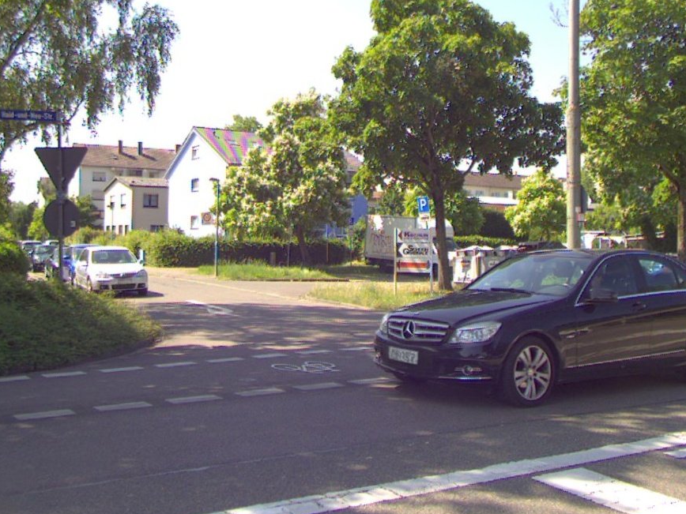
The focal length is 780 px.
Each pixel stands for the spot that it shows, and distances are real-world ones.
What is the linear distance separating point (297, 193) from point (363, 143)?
16082 mm

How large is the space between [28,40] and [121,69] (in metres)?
2.32

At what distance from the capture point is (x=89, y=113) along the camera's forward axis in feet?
61.0

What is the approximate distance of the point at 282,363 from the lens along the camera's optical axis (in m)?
9.39

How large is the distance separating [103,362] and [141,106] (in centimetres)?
1077

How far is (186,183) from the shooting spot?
6094 cm

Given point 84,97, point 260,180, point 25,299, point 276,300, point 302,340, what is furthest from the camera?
point 260,180

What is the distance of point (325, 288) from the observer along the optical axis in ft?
75.4

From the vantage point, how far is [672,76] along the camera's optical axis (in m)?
21.0

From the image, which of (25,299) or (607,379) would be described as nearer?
(607,379)

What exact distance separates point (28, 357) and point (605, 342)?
6.59 m

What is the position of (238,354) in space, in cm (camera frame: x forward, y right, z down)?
(1031, -141, 123)

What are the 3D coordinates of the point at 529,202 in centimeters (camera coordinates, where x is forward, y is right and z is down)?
(5334, 1241, -356)

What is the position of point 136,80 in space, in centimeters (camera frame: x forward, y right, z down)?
(1788, -489, -400)

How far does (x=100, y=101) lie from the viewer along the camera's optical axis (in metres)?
18.6

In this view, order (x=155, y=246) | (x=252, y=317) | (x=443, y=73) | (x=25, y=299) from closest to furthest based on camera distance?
(x=25, y=299) → (x=252, y=317) → (x=443, y=73) → (x=155, y=246)

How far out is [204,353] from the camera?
33.6ft

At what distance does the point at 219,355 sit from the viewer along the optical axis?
33.4ft

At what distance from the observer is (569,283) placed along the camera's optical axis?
990 cm

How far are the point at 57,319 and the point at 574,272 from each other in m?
6.84

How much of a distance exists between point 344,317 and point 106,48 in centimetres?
945

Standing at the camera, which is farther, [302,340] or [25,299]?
[302,340]

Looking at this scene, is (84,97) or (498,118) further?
(498,118)
